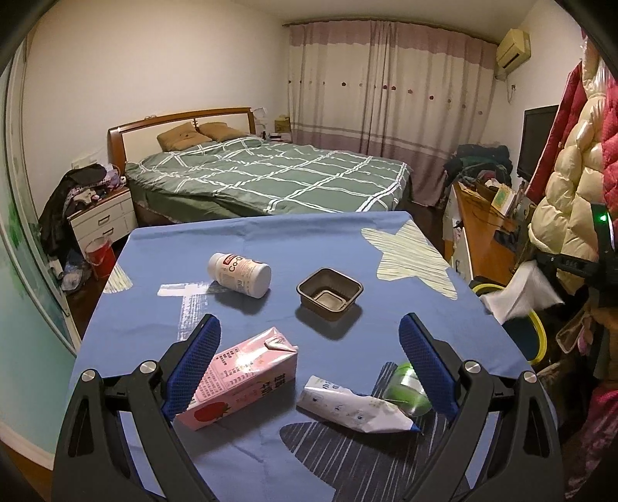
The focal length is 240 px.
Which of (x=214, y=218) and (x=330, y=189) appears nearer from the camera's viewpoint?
(x=214, y=218)

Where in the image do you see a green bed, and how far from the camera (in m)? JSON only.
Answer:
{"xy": [270, 177], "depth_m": 1.349}

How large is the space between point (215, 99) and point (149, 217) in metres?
1.66

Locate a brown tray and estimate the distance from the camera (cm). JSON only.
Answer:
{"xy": [330, 294], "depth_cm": 32.3}

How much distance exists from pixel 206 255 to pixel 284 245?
135mm

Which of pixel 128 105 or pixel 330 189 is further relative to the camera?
pixel 128 105

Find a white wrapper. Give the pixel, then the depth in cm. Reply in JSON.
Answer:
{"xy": [355, 409], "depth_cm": 17.0}

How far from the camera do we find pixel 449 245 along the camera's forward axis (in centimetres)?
145.5

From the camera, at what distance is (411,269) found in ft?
1.24

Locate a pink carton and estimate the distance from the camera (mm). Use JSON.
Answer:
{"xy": [247, 374], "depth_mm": 167}

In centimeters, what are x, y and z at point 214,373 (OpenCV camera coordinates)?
(-7.4, 9.4, 16.3)

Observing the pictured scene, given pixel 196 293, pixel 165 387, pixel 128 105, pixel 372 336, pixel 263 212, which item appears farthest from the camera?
pixel 128 105

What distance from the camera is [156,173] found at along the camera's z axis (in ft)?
4.63

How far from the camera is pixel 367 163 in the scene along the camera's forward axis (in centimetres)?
186.4

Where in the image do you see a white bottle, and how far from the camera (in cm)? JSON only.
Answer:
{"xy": [239, 269], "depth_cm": 28.9}

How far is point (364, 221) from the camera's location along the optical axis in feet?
1.59

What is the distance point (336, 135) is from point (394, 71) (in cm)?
121.5

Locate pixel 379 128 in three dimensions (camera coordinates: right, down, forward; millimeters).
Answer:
(922, -1593, 2589)

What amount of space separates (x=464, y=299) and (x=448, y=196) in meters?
2.20

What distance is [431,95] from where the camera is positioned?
207.0cm

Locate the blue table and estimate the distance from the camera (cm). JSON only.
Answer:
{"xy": [270, 239], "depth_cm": 42.5}

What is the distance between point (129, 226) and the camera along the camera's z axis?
1.51 m

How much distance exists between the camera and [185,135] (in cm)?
186.1
